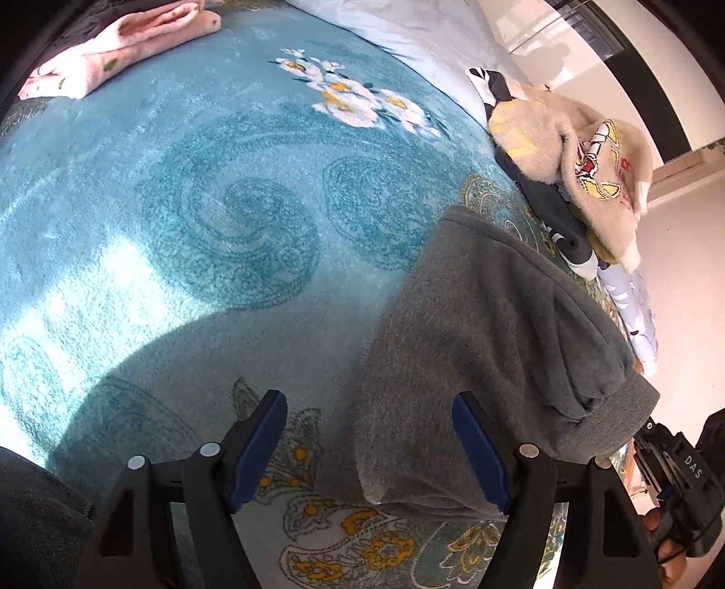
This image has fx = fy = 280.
Depth estimate for the teal patterned blanket at column 217, row 217, please. In inches, please.
Somewhere near 5.8 inches.

